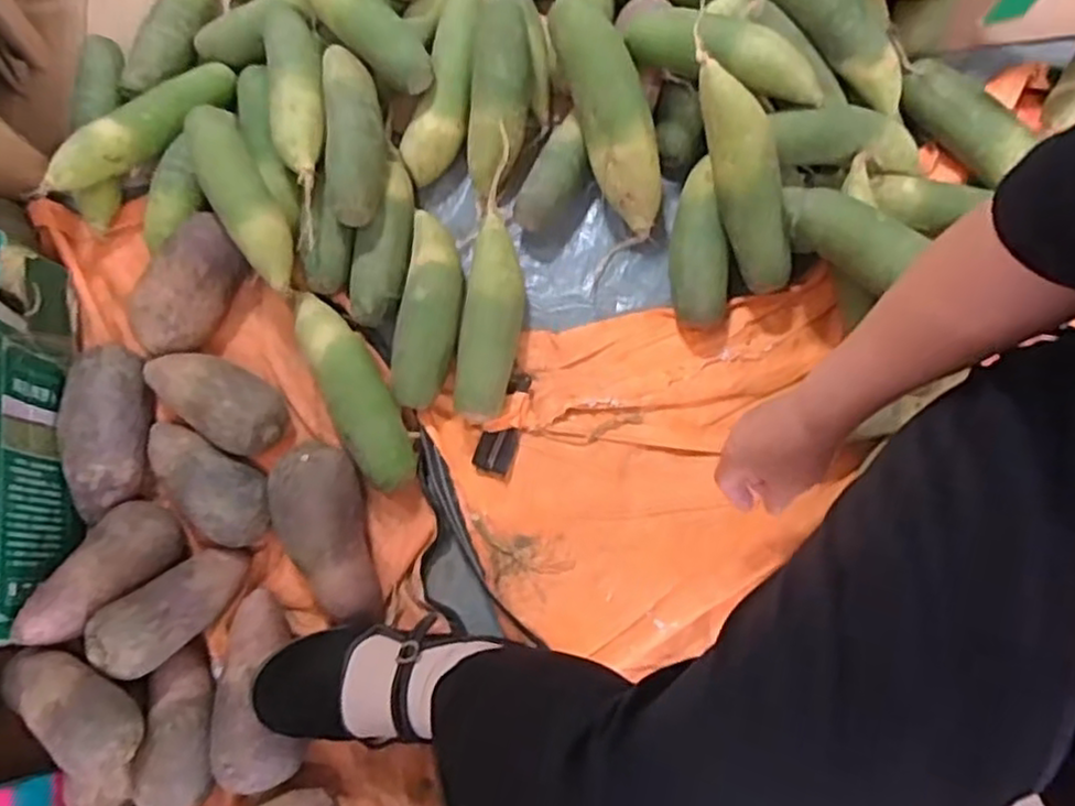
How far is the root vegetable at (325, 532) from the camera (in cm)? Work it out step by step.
Edges: (305, 442), (339, 624)
Real size ≈ 16.5 cm
Size in pixels = √((339 - 305)² + (624 - 442)²) = 185 px
Focal length ≈ 750 px
Depth = focal length · real size / size in pixels = 750 · 16.5 / 185 = 66.9 cm
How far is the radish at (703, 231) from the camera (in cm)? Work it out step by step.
Edges: (701, 157), (700, 328)
Real size ≈ 16.9 cm
Size in pixels = √((701 - 700)² + (328 - 157)²) = 171 px
Depth = focal length · real size / size in pixels = 750 · 16.9 / 171 = 74.1 cm
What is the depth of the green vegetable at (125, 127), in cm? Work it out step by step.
Edges: (39, 185), (236, 77)
Real size ≈ 23.5 cm
Size in pixels = √((236 - 39)² + (185 - 77)²) = 225 px
Depth = focal length · real size / size in pixels = 750 · 23.5 / 225 = 78.3 cm
